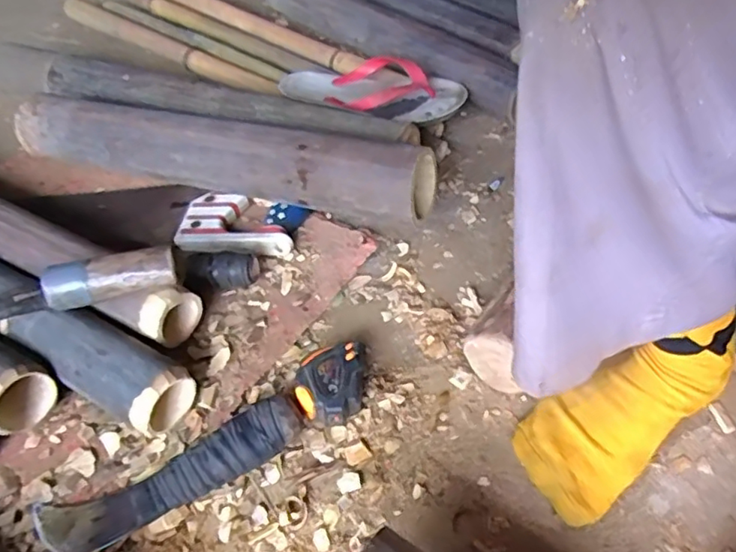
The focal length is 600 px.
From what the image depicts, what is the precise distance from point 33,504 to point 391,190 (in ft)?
1.260

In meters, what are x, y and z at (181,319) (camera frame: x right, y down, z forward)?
(-0.167, 0.039, 0.546)

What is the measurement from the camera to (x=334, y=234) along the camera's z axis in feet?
2.114

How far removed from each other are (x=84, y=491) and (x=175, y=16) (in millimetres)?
721

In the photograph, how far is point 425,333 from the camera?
1.860 ft

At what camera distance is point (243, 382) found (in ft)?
1.759

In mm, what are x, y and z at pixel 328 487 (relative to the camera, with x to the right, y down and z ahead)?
(-32, 170, 484)

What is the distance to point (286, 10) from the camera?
90.9cm

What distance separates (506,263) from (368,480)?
0.265 m

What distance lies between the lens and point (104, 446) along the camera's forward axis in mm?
505

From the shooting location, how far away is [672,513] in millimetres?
454

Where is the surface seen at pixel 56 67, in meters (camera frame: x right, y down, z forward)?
(-0.387, -0.260, 0.766)

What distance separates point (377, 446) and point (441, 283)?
0.187 meters

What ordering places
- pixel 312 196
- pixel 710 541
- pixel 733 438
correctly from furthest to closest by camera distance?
pixel 312 196
pixel 733 438
pixel 710 541

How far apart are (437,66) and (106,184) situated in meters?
0.424

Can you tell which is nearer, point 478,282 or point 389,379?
point 389,379

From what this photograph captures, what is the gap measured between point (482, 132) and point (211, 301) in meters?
0.400

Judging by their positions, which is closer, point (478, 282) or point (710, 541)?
point (710, 541)

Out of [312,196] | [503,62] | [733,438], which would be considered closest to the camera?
[733,438]

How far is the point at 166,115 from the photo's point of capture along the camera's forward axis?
654 millimetres

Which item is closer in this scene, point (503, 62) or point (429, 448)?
point (429, 448)

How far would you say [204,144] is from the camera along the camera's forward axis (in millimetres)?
615

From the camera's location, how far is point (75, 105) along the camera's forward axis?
2.246 feet
